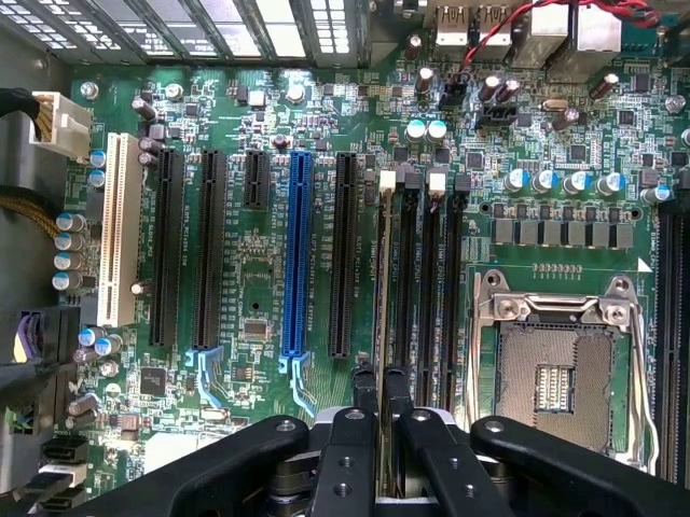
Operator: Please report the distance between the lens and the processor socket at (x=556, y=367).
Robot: 7.3 inches.
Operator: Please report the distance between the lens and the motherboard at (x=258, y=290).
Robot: 7.7 inches.
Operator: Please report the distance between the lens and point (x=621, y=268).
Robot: 7.4 inches.
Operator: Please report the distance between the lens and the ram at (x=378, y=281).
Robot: 7.5 inches.
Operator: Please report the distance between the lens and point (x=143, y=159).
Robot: 7.4 inches.
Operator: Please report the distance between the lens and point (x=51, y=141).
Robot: 7.0 inches.
